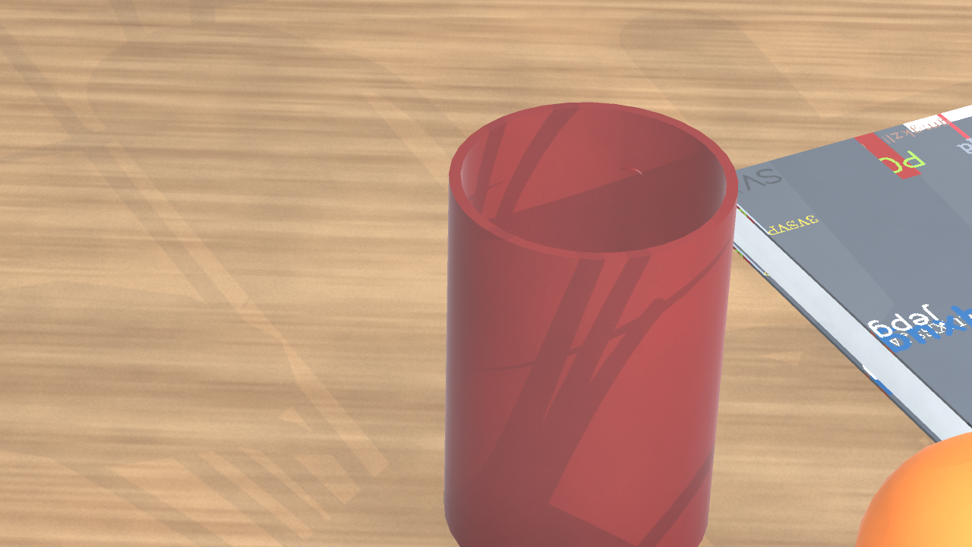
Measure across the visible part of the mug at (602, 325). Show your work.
Actual size ≈ 7.2 cm
Edges: (446, 323), (725, 327)
Size in pixels = √((725 − 446)² + (327 − 323)²) = 279 px
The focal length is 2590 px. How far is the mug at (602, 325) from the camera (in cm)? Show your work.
Depth = focal length × actual size / size in pixels = 2590 × 7.2 / 279 = 66.8 cm
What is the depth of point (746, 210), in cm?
81.1
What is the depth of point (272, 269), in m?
0.808
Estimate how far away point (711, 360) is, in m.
0.665
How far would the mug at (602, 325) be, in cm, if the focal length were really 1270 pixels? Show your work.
Depth = focal length × actual size / size in pixels = 1270 × 7.2 / 279 = 32.8 cm
